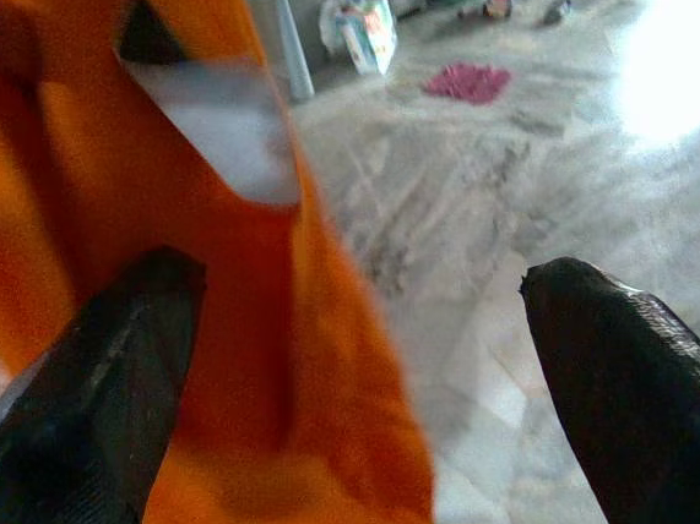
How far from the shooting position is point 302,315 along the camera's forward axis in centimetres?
11.2

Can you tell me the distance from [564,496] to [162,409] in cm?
91.9

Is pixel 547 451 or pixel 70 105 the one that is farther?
pixel 547 451

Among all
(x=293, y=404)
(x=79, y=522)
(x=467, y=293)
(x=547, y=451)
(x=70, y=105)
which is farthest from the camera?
(x=467, y=293)

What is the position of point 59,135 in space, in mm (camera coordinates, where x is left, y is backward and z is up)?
(48, -80, 21)

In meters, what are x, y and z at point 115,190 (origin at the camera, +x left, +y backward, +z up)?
(0.041, -0.086, 0.013)

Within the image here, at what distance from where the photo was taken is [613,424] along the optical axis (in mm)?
72

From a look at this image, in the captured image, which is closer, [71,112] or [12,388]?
[12,388]

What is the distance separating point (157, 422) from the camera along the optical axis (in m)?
0.073

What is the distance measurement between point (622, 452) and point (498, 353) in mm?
980

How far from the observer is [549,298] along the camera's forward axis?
0.289 feet

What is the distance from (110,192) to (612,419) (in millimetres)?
88

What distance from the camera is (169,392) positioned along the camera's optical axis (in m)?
0.078

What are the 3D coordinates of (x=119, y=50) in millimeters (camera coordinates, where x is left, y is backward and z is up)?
(37, -78, 34)

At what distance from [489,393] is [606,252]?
0.456 m

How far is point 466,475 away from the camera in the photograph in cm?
86.6

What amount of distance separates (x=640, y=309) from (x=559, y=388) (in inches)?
0.84

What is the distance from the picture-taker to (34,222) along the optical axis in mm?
79

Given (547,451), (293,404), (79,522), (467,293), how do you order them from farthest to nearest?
(467,293) → (547,451) → (293,404) → (79,522)

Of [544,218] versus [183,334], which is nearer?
[183,334]

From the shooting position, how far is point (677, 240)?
1134 millimetres

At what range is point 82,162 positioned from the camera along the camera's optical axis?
3.23 inches

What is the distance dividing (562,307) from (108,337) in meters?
0.071
